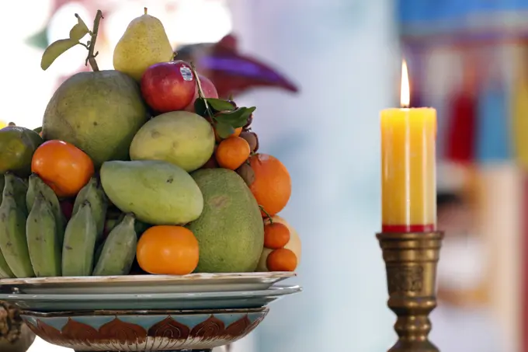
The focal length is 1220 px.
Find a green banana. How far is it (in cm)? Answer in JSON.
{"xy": [43, 238], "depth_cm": 139.8}
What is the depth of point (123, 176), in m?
1.42
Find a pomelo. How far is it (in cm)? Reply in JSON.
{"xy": [96, 114], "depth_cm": 150.7}
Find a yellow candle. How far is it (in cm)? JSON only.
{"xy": [408, 165], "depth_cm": 149.0}
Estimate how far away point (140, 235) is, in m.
1.44
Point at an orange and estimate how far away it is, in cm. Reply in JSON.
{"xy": [168, 250], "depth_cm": 135.4}
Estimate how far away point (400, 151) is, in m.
1.49
